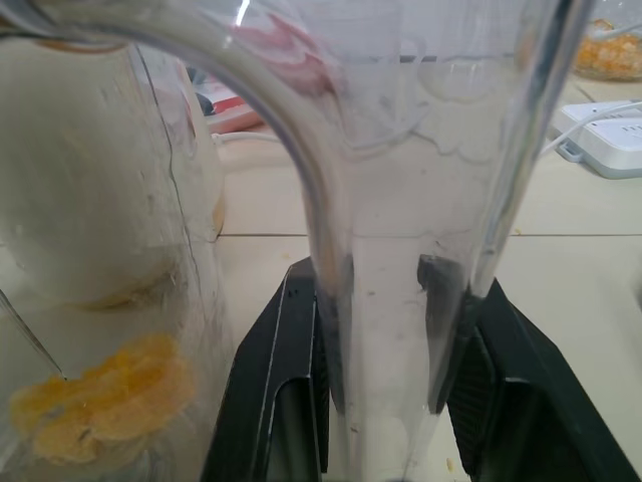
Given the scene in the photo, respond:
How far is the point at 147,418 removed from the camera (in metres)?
0.104

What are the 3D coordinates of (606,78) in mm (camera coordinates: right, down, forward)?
(329, -187, 444)

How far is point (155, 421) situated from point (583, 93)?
49.2cm

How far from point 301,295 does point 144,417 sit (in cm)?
6.5

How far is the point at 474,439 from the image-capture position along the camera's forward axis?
0.067 m

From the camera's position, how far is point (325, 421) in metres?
0.068

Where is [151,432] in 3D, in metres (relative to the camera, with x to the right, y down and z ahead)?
(-0.044, 0.051, 0.104)

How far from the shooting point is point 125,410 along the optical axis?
10.3cm

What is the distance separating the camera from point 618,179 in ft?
0.972

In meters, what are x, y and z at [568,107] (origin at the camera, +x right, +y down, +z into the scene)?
(0.210, -0.113, 0.327)

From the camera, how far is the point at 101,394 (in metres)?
0.104

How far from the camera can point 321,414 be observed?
2.61 inches

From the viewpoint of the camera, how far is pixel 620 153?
0.957ft

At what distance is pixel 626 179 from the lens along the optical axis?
29.5 cm

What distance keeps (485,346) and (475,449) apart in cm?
1.8
